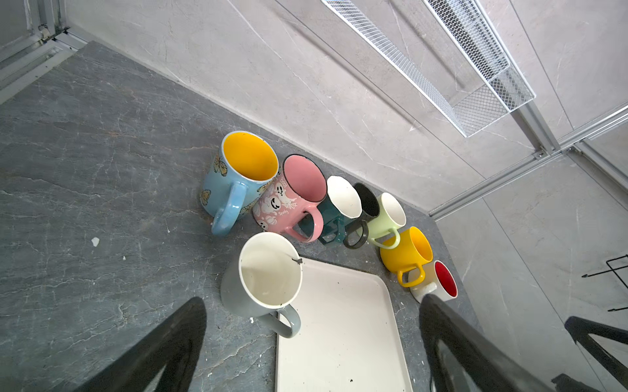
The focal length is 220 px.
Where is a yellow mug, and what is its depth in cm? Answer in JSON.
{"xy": [406, 257], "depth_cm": 50.0}
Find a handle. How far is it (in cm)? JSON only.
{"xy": [227, 214], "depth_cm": 26.7}
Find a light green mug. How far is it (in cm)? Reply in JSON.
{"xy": [389, 222], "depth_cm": 48.4}
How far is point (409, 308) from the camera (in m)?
0.52
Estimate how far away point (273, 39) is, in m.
0.44
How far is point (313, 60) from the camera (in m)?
0.47
